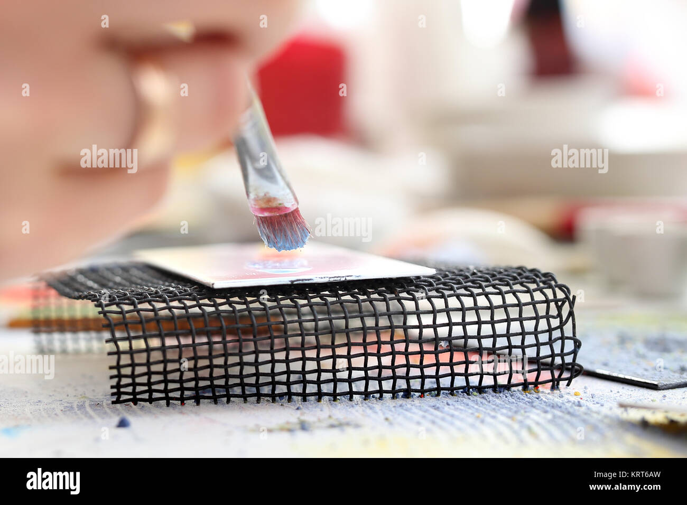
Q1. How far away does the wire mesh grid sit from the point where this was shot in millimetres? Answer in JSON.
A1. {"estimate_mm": 159}

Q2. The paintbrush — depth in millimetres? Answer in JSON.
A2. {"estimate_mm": 164}

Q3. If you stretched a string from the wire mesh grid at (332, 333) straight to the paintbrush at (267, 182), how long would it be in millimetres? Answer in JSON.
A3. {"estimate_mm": 25}

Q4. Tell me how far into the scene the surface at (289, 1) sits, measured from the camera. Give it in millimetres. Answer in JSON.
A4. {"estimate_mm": 136}

